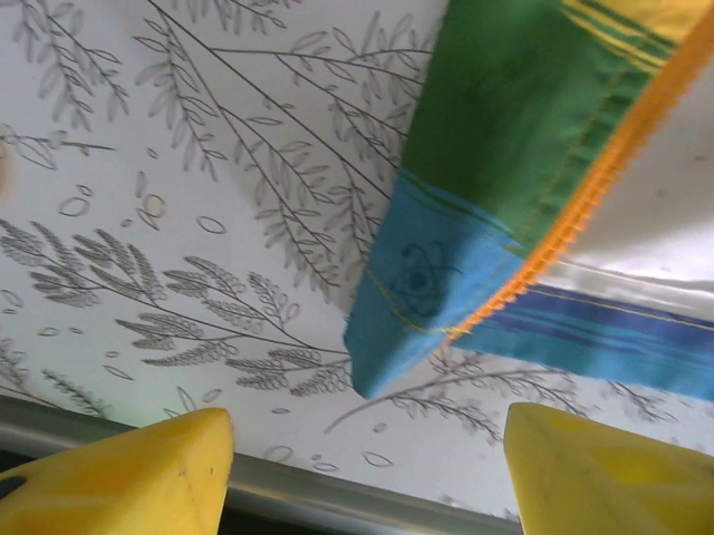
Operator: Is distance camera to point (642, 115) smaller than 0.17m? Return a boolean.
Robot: true
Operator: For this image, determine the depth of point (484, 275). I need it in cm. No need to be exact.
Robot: 10
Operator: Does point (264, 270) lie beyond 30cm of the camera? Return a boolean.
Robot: false
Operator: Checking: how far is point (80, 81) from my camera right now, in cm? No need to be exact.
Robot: 11
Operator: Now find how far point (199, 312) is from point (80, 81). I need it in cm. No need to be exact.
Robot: 7
